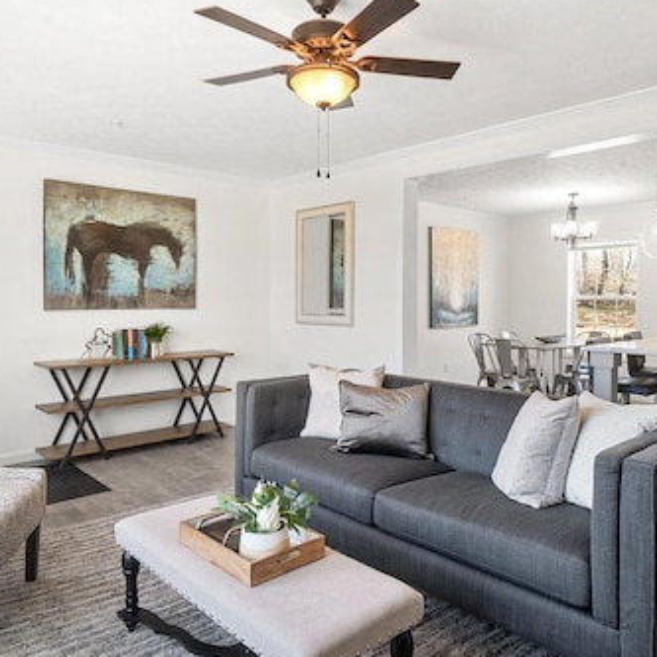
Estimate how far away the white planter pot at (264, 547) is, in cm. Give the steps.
Endpoints: (238, 545), (289, 544)
Physical size: about 15.6 cm
Apparent size = sqrt((289 - 238)^2 + (545 - 544)^2) = 51 px
Focal length: about 640 px
Depth = focal length * physical size / apparent size = 640 * 15.6 / 51 = 195.8 cm
